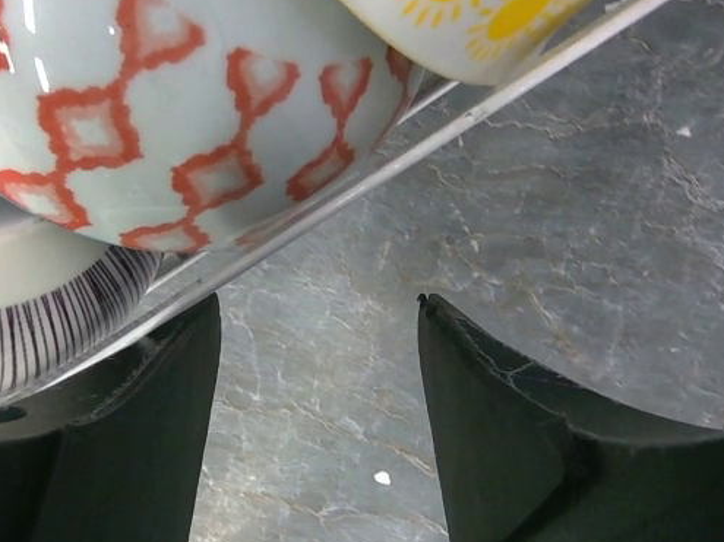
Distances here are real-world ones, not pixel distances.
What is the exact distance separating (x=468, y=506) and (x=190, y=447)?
0.055 metres

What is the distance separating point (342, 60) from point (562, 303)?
16.6cm

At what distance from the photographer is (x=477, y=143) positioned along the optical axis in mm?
201

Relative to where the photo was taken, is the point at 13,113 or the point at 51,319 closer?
the point at 13,113

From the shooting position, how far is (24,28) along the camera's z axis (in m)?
0.067

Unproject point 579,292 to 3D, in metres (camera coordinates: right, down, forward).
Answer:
(0.081, 0.008, 0.218)

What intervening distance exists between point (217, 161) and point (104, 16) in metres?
0.024

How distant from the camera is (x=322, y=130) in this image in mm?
85

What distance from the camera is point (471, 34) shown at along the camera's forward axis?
0.244 feet

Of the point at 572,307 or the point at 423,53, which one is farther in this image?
the point at 572,307

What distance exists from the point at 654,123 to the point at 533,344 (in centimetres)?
9.0

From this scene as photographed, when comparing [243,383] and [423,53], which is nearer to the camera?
[423,53]

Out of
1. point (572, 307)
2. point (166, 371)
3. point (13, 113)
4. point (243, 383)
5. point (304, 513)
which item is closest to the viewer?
point (13, 113)

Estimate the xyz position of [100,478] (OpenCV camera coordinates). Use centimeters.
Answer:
(-3.2, 2.6, 6.9)

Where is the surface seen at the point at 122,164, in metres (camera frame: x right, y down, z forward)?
(-0.035, -0.015, 0.080)

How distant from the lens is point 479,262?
21.6 cm

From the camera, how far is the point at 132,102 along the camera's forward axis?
0.241 feet

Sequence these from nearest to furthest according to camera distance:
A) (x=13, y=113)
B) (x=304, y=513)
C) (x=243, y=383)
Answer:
(x=13, y=113)
(x=243, y=383)
(x=304, y=513)

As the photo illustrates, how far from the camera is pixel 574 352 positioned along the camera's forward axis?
0.226m

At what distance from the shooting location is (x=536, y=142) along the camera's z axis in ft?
0.655

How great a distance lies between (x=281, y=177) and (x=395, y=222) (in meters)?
0.126

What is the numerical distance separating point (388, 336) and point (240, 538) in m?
0.128

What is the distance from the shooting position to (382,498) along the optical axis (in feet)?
0.841
